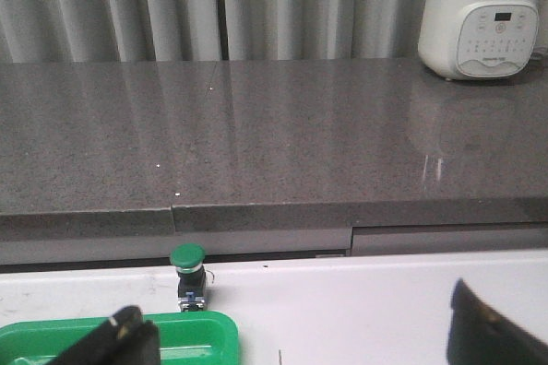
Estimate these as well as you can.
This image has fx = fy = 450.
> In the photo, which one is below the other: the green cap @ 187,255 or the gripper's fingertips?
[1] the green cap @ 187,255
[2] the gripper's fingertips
2
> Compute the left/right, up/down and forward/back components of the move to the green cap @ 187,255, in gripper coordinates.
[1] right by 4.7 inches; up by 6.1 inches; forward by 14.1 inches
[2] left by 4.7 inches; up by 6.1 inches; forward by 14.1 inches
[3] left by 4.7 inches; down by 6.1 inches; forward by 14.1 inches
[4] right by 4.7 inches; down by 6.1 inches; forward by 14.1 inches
3
